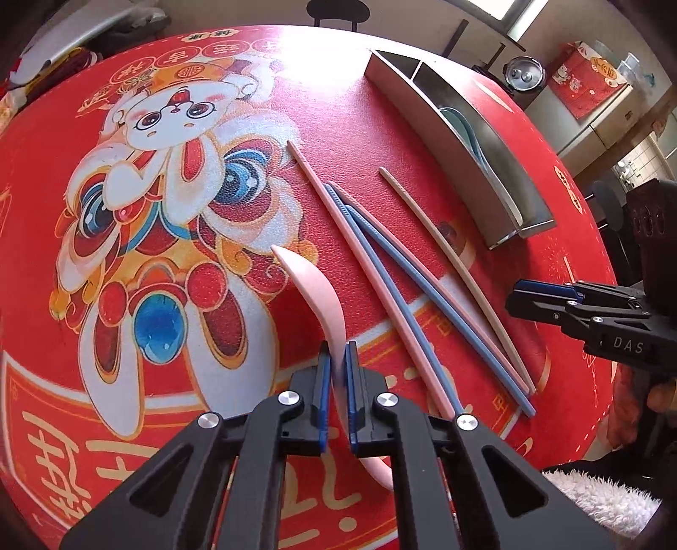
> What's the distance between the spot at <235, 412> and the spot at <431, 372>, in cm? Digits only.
11.1
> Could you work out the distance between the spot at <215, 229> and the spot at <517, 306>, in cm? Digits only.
20.1
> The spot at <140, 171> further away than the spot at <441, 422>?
yes
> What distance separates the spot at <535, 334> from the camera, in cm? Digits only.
18.1
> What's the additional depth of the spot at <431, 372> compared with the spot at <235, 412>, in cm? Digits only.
2.6
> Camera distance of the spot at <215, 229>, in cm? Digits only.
14.3
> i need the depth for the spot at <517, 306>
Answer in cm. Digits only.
14.6
